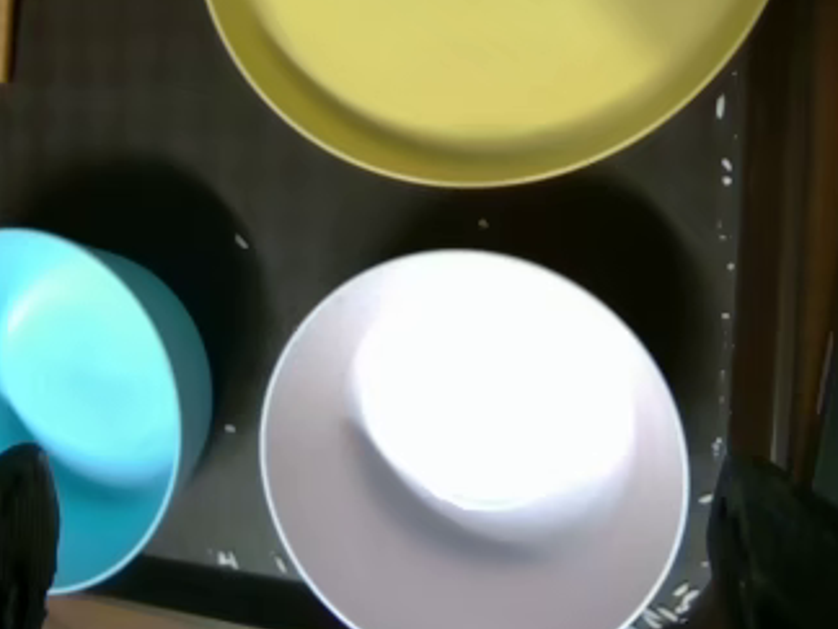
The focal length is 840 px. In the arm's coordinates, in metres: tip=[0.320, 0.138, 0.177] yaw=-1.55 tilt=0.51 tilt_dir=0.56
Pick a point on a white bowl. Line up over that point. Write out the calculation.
White bowl: at (474, 462)
Going straight down, the gripper lands at: (530, 326)
Error right in the image ≈ -0.018 m
Error up in the image ≈ -0.045 m
Image right, in the arm's axes = (cos(yaw), sin(yaw)) = (cos(-1.55), sin(-1.55)) = (0.021, -1.000)
Image up, in the arm's axes = (-sin(yaw), cos(yaw)) = (1.000, 0.021)
Move = error right × image right + error up × image up = -0.018 × (0.021, -1.000) + (-0.045) × (1.000, 0.021) = (-0.045, 0.017) m
Goal = tip + move = (0.320, 0.138) + (-0.045, 0.017) = (0.275, 0.155) m
Distance to move = √((-0.045)² + 0.017²) = 0.048 m
Lined up to begin with (within 0.02 m)? 0.048 ≥ 0.02, so no
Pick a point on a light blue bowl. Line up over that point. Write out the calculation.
Light blue bowl: at (37, 324)
Going straight down, the gripper lands at: (530, 326)
Error right in the image ≈ -0.185 m
Error up in the image ≈ -0.007 m
Image right, in the arm's axes = (cos(yaw), sin(yaw)) = (cos(-1.55), sin(-1.55)) = (0.021, -1.000)
Image up, in the arm's axes = (-sin(yaw), cos(yaw)) = (1.000, 0.021)
Move = error right × image right + error up × image up = -0.185 × (0.021, -1.000) + (-0.007) × (1.000, 0.021) = (-0.011, 0.185) m
Goal = tip + move = (0.320, 0.138) + (-0.011, 0.185) = (0.309, 0.323) m
Distance to move = √((-0.011)² + 0.185²) = 0.185 m
Lined up to begin with (within 0.02 m)? 0.185 ≥ 0.02, so no
